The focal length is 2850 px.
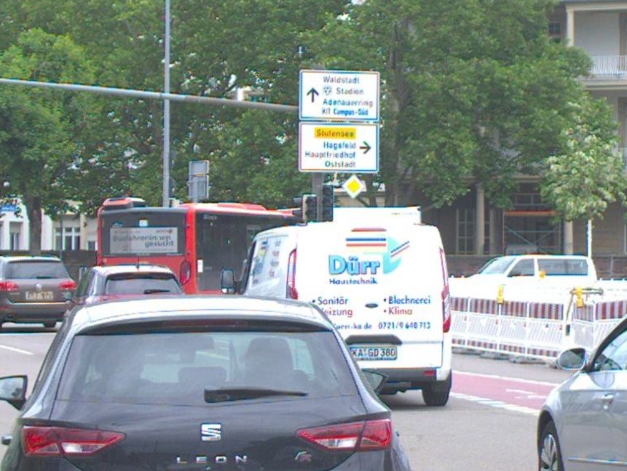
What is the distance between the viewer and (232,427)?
36.5 feet

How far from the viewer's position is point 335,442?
11.2m

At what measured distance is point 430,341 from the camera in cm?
2961

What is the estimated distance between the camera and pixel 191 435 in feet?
36.6

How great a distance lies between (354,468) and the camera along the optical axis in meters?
11.2

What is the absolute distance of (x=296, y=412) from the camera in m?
11.3

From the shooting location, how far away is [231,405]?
11.0 meters

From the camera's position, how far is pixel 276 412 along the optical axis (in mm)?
11235
